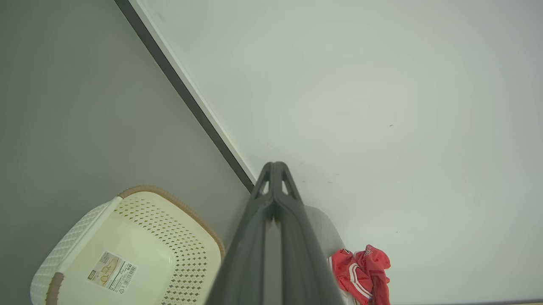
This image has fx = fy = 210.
For point (97, 198) and point (206, 171), which is farther from the camera? Format: JSON -> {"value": "point (206, 171)"}
point (443, 282) further from lens than point (317, 164)
Format: JSON -> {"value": true}
Could you estimate how far point (350, 158) is from the camera (inches)? Format: JSON -> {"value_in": 27.6}
Check: point (68, 203) nearer than 6.8 in to camera? Format: JSON -> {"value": false}
Camera distance of point (136, 57) (inches)? Format: JSON -> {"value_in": 22.3}
